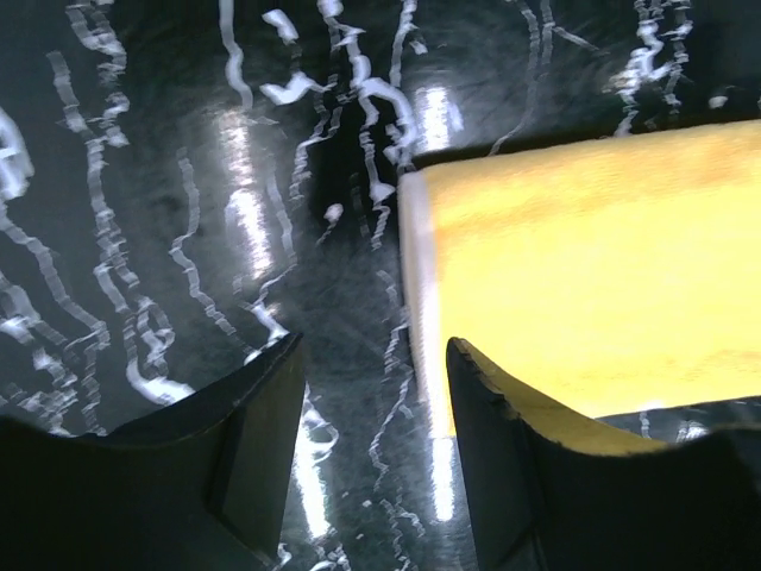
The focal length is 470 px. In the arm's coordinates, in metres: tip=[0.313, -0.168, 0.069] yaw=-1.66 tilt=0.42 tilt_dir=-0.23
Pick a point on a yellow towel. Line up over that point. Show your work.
Yellow towel: pixel (596, 264)
Spot straight below the gripper: (369, 275)
Gap right in the picture ≈ 0.085 m
Gap up in the picture ≈ 0.016 m
Picture right, in the arm's axes = (cos(yaw), sin(yaw)) = (cos(-1.66), sin(-1.66)) = (-0.089, -0.996)
Picture up, in the arm's axes = (-sin(yaw), cos(yaw)) = (0.996, -0.089)
Move = gap right × picture right + gap up × picture up = 0.085 × (-0.089, -0.996) + 0.016 × (0.996, -0.089) = (0.008, -0.086) m
Target = tip + move = (0.313, -0.168) + (0.008, -0.086) = (0.321, -0.254) m
Distance to move = √(0.008² + (-0.086)²) = 0.086 m
Lined up already (within 0.02 m)? 0.086 ≥ 0.02, so no
